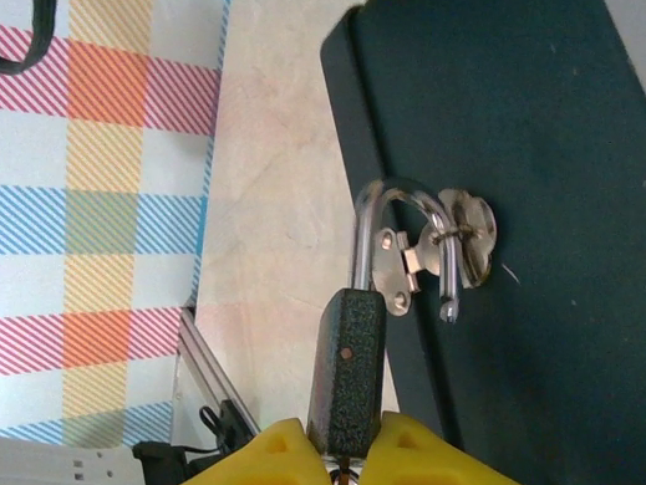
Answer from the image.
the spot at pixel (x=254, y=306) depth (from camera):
522 mm.
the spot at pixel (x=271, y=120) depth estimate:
487 mm.
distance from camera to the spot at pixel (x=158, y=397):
788 mm.
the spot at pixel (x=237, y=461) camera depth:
74 mm.
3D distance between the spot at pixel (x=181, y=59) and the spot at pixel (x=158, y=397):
516 mm.
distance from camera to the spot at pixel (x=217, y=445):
588 mm.
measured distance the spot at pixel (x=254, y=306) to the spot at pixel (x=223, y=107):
249 mm.
